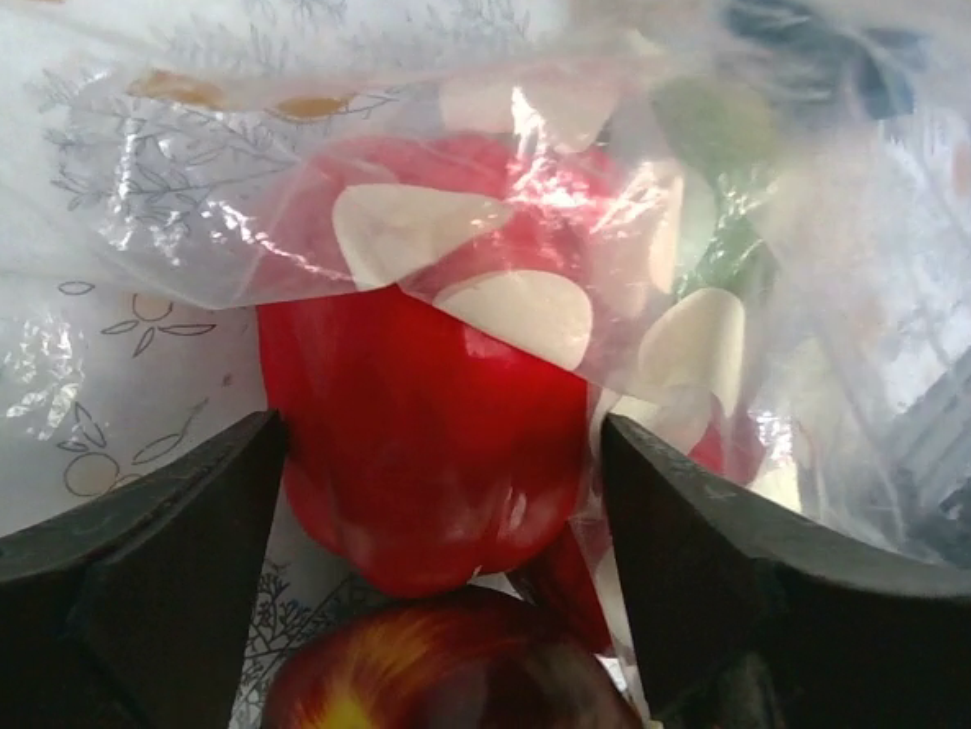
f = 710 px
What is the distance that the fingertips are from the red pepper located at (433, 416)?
23 millimeters.

